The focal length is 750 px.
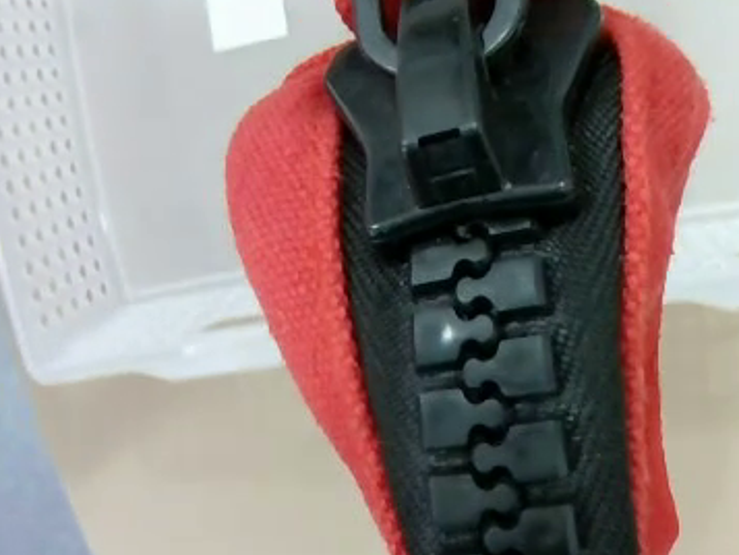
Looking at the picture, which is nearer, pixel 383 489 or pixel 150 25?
pixel 383 489

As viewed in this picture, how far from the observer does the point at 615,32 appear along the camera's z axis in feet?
0.278

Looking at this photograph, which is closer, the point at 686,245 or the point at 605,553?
the point at 605,553

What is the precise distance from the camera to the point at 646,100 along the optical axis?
0.083 m

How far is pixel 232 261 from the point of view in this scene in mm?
354

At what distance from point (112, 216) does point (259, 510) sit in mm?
173

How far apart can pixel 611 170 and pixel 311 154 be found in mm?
33

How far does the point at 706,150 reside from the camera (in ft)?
0.976

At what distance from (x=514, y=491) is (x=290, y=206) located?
4.0cm

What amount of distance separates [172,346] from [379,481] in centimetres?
22.9

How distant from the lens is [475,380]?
69 millimetres

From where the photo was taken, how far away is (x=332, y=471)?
14.81 inches

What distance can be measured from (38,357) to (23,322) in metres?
0.017

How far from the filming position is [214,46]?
33.1 cm

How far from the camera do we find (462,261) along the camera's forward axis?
0.229 feet

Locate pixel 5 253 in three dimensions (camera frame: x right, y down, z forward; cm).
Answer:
(-15.7, -1.3, 29.8)

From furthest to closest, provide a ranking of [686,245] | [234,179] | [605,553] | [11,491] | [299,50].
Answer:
[11,491]
[299,50]
[686,245]
[234,179]
[605,553]

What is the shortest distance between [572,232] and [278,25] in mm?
280

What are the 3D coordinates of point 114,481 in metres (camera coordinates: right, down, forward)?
(-0.150, 0.114, 0.408)

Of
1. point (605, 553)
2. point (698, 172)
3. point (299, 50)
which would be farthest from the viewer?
point (299, 50)

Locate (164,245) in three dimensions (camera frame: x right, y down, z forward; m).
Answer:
(-0.101, -0.017, 0.360)

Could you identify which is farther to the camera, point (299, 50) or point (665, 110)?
point (299, 50)

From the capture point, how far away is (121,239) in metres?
0.364
